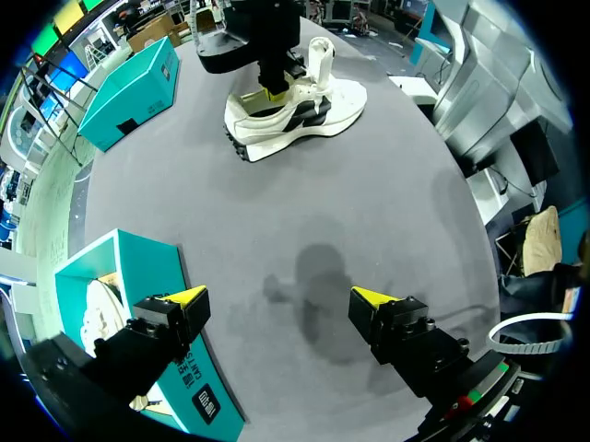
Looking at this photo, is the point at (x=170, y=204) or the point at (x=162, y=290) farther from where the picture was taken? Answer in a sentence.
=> As for the point at (x=170, y=204) and the point at (x=162, y=290), the farther away is the point at (x=170, y=204).
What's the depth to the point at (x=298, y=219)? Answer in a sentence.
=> The point at (x=298, y=219) appears at a camera distance of 30.4 cm.
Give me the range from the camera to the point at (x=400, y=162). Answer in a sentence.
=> As far as I can tell, the point at (x=400, y=162) is 32.2 cm from the camera.
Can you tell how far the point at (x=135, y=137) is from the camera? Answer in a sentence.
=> The camera sees the point at (x=135, y=137) at a depth of 38.4 cm.
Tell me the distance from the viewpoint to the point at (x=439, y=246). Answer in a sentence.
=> The point at (x=439, y=246) lies at roughly 27.7 cm from the camera.
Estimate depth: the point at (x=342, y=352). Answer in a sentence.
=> The camera sees the point at (x=342, y=352) at a depth of 24.6 cm.
